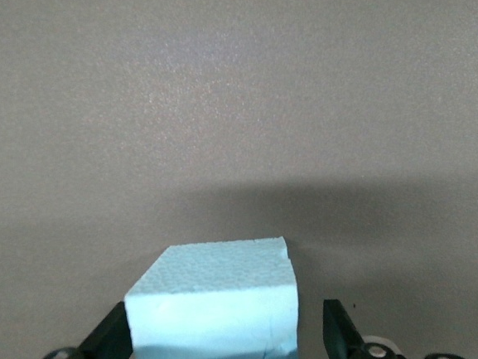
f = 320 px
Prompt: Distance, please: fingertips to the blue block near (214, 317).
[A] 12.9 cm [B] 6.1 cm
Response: [B]

